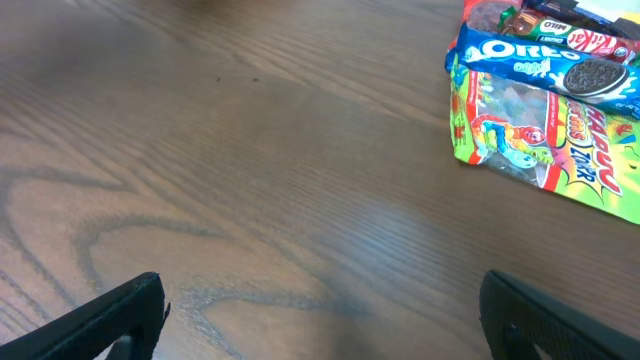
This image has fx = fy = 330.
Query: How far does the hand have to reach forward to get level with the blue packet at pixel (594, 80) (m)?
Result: I'd say 0.238 m.
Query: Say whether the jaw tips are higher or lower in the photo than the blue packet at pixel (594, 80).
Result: The jaw tips are lower in the photo.
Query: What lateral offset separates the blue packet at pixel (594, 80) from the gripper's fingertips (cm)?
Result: Close to 25.5 cm to the right.
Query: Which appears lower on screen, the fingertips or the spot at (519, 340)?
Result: In the image, the spot at (519, 340) appears lower than the fingertips.
